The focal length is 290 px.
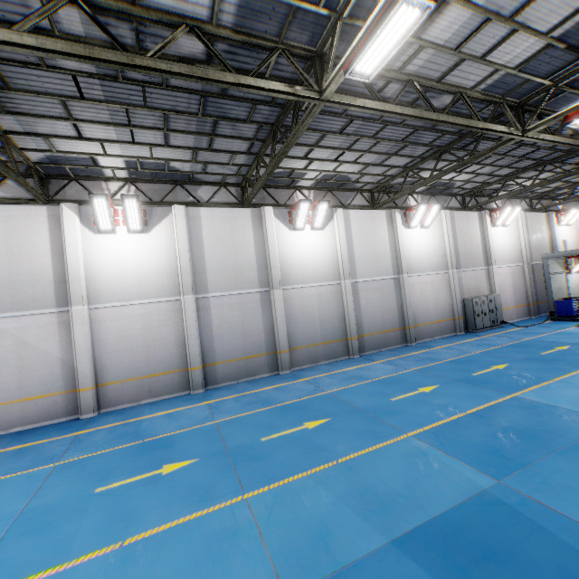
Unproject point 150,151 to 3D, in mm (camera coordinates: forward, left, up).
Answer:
(9992, 4793, 4762)

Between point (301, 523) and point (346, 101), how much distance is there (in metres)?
8.59

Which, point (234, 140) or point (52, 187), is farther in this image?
point (52, 187)

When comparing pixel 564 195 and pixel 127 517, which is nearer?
pixel 127 517

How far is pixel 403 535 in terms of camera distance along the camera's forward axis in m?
4.17

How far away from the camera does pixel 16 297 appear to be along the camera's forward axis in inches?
405

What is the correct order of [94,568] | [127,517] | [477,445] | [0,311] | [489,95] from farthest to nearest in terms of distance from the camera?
[0,311] → [489,95] → [477,445] → [127,517] → [94,568]

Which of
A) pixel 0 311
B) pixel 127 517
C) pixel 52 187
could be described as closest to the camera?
pixel 127 517

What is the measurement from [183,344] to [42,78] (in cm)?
918

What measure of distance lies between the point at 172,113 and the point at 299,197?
25.4ft

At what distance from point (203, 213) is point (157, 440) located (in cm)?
899

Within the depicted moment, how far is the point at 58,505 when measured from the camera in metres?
5.75

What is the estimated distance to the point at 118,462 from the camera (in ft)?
23.4

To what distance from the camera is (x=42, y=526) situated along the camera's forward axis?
518cm

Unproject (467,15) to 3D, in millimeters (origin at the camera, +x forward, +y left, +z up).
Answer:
(6242, -3833, 5901)

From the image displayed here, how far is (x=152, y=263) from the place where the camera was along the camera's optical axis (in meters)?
12.0

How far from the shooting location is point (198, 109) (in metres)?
8.23

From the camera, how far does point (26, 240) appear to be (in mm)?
10492

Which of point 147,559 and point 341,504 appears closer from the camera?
point 147,559

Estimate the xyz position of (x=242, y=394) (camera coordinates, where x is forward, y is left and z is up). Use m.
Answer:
(11.27, 1.81, -4.10)

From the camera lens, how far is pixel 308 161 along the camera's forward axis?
12.2 meters

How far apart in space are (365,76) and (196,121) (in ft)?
17.8

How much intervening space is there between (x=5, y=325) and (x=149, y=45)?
10.3 meters
